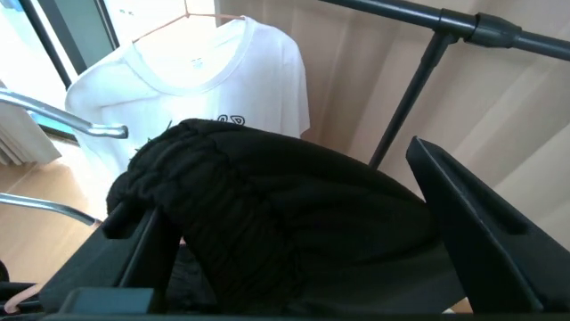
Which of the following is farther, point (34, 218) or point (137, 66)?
point (34, 218)

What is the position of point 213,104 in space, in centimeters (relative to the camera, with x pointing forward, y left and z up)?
(59.8, 14.0, 10.9)

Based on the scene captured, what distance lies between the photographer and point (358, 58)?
0.661 m

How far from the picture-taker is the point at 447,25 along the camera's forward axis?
35.0cm

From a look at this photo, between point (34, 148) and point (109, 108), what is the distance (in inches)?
51.51

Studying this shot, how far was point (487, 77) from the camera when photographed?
593mm

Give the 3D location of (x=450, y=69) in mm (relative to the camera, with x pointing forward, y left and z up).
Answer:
(618, -365, 190)

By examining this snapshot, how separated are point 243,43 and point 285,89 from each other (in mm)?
150

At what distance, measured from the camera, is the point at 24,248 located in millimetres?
1254

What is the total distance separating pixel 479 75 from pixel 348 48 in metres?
0.280

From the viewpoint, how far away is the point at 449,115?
0.685 m

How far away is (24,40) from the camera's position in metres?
1.228

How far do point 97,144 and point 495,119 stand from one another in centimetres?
83.0

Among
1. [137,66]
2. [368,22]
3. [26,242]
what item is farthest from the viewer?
[26,242]

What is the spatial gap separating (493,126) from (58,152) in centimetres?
187.7

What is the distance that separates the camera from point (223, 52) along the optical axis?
52.5 centimetres

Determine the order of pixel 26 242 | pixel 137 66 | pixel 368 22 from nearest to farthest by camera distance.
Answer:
pixel 137 66 < pixel 368 22 < pixel 26 242

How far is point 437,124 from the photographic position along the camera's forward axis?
0.716 metres

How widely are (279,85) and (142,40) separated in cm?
28.2

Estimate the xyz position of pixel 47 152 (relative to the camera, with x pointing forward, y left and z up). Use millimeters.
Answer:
(1476, 1204, 22)

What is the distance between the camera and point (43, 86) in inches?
56.40

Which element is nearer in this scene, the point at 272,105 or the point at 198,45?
the point at 198,45

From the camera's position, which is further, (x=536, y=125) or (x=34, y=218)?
(x=34, y=218)
